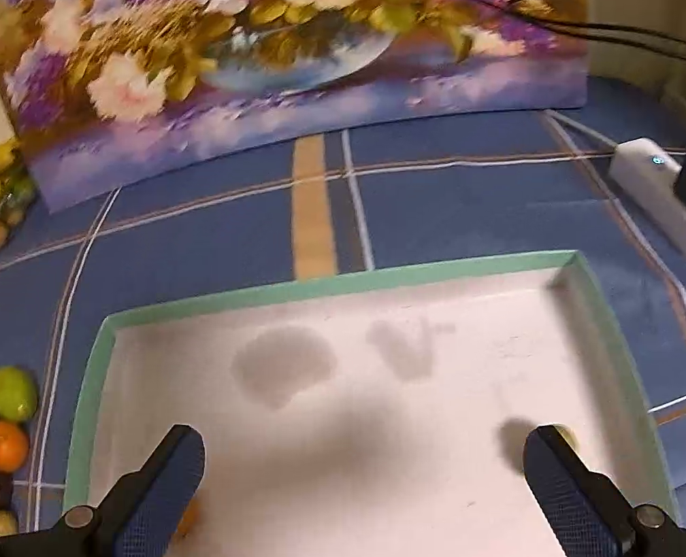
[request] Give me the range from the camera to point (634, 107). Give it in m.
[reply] 0.363
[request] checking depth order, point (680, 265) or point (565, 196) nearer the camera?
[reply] point (680, 265)
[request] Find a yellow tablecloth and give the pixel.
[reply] yellow tablecloth not found
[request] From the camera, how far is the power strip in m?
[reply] 0.235
